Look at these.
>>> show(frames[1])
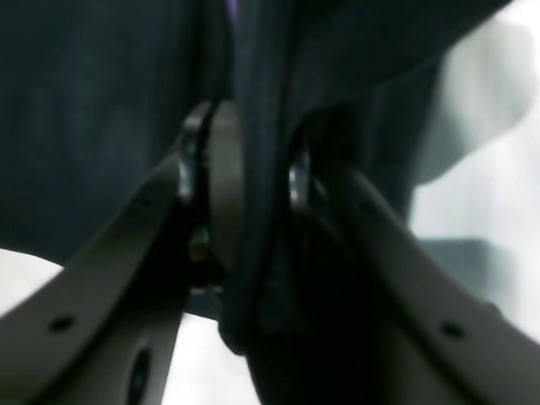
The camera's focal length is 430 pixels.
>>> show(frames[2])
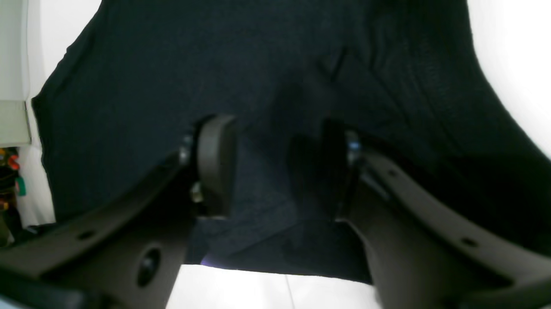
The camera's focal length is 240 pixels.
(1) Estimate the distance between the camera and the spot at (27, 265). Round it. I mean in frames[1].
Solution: I'd estimate 32 cm.
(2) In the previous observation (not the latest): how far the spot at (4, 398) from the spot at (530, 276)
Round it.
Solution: Roughly 21 cm in a straight line.
